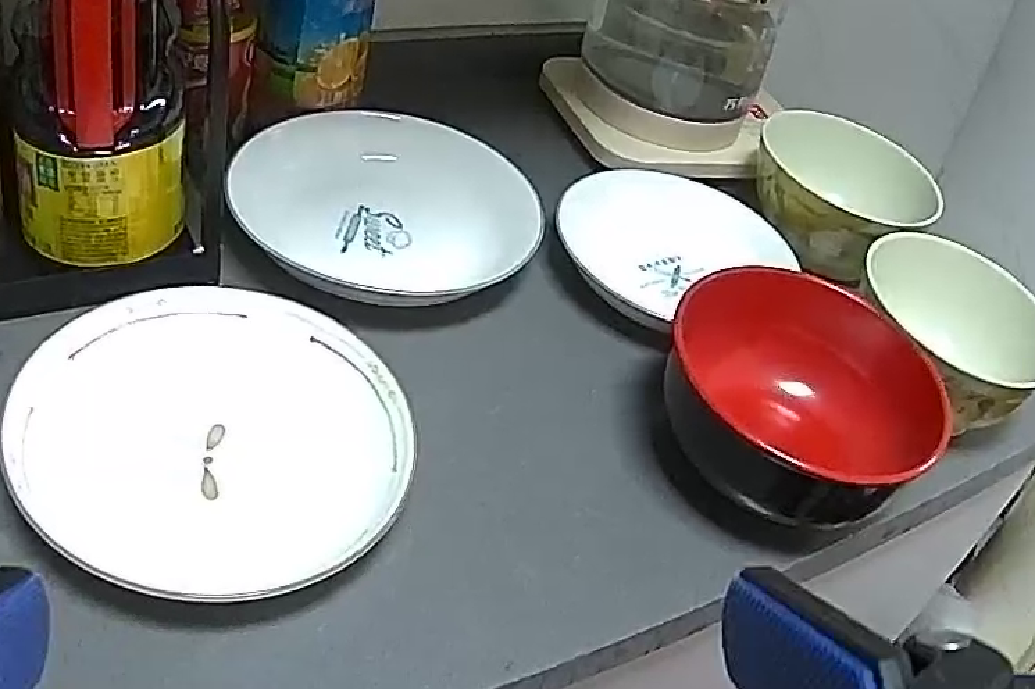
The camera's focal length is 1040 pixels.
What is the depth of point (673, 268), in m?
0.700
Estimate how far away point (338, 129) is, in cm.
71.4
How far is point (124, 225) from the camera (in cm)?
56.3
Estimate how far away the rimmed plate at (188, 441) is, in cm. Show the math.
Real size ≈ 20.1 cm
Edge pixels: (0, 445), (414, 445)
Apparent size = 414 - 0 = 414 px
Depth = focal length * real size / apparent size = 1040 * 20.1 / 414 = 50.5 cm
